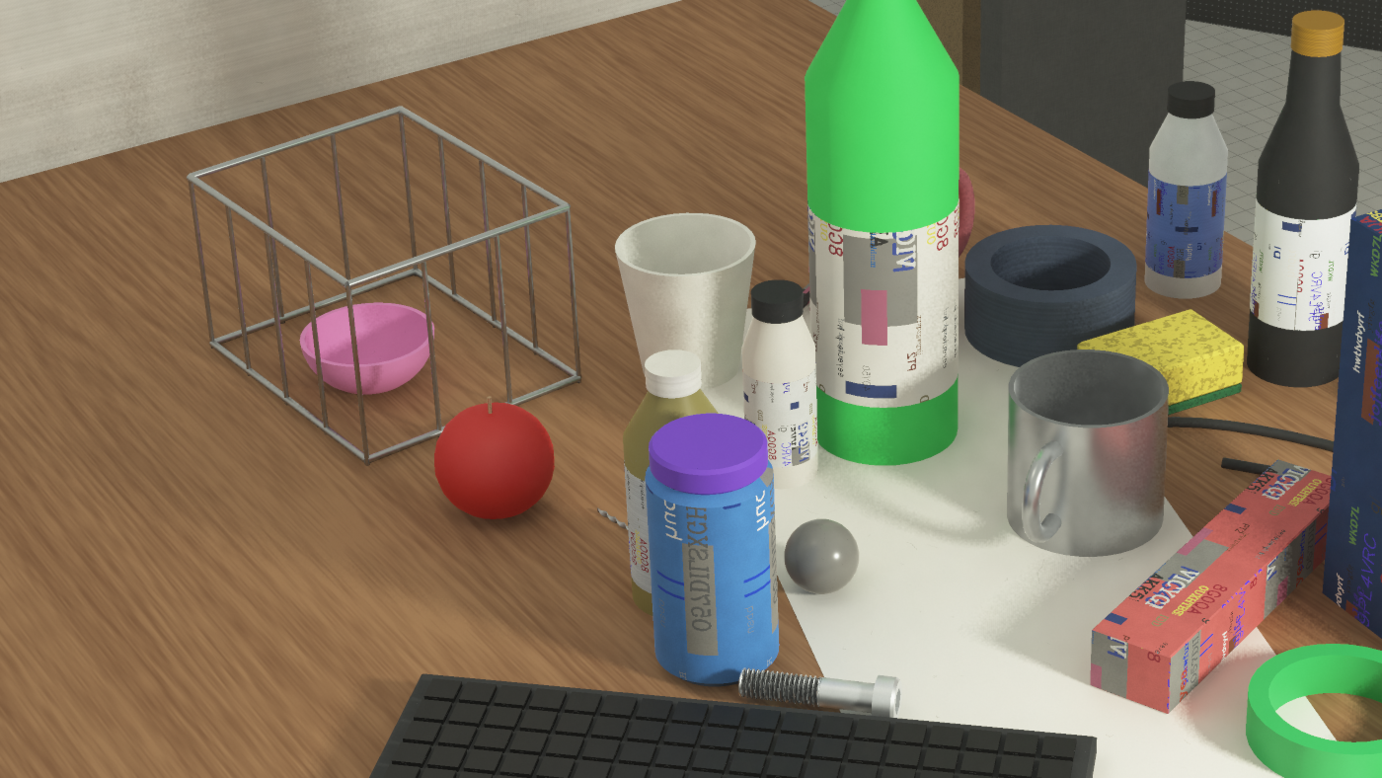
Checking: how far is the jar at (712, 548) from my camera right now in m? Reply in plain English.
The distance from the camera to the jar at (712, 548) is 1.53 meters.
Give an estimate of the distance between the point at (1081, 582) and the jar at (712, 548). Report lengths in m. Reply in plain English.
The direct distance between the point at (1081, 582) and the jar at (712, 548) works out to 0.24 meters.
What distance separates the mug at (1087, 466) from the camera in m? Reply in plain English.
From where the picture was taken, the mug at (1087, 466) is about 1.65 meters away.
What's farther from the viewpoint: the point at (612, 8) or the bowl at (379, 347)? Reply in plain English.
Between the bowl at (379, 347) and the point at (612, 8), the one that lies farther from the camera is the point at (612, 8).
Estimate the camera's range to the point at (1081, 582). Report lengths in m. Reply in plain English.
Looking through the camera, the point at (1081, 582) is about 1.66 meters away.
At what distance from the camera does the point at (939, 318) appear in m? Reply in plain English.
The estimated depth of the point at (939, 318) from the camera is 1.74 meters.
Depth estimate for the point at (537, 181), please. Report lengths in m. Reply in plain English.
The estimated depth of the point at (537, 181) from the camera is 2.14 meters.
What distance separates the point at (1343, 557) from the camera in m? Reply in plain English.
The point at (1343, 557) has a depth from the camera of 1.61 meters.
